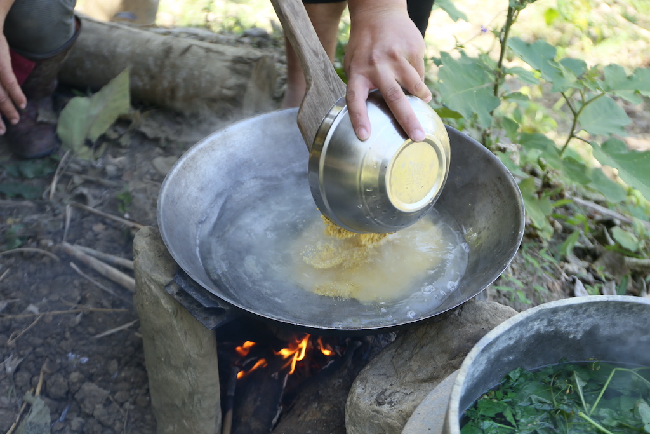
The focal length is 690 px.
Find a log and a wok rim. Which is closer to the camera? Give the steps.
Log: pixel (172, 70), depth ≈ 127.7 cm
Wok rim: pixel (320, 326), depth ≈ 77.4 cm
Depths: 77.4 < 127.7
Answer: wok rim
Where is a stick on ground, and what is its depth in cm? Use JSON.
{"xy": [101, 267], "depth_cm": 103.4}
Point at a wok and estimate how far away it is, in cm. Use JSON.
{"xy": [277, 205], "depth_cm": 102.9}
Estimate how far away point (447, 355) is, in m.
0.805
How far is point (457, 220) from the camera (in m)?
0.999
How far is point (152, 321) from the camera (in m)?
0.881
